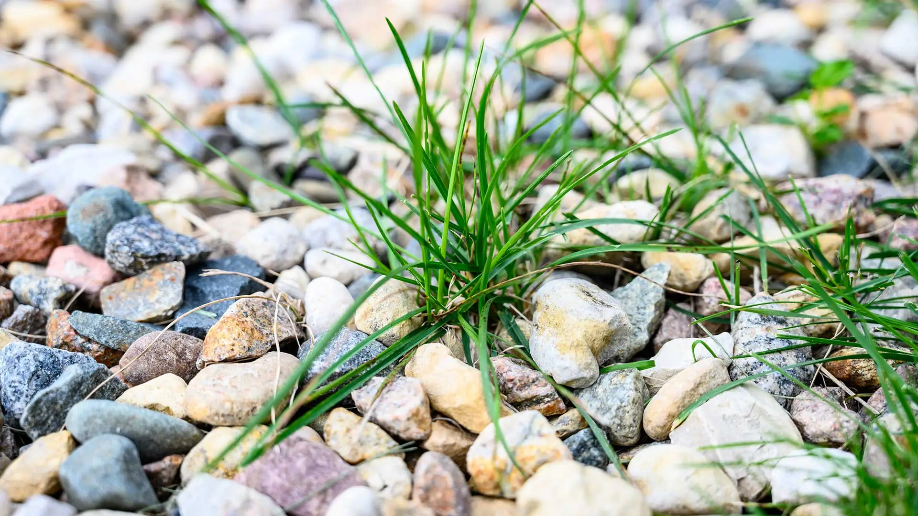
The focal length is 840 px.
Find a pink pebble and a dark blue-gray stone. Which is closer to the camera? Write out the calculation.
Pink pebble: pixel (81, 268), depth: about 28.1 cm
Dark blue-gray stone: pixel (132, 427), depth: about 21.1 cm
Comparison: 21.1 < 28.1
Answer: dark blue-gray stone
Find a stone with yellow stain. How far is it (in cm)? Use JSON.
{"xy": [523, 447], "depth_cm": 20.8}
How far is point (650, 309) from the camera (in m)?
0.252
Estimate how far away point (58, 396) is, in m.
0.219
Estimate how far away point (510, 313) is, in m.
0.257
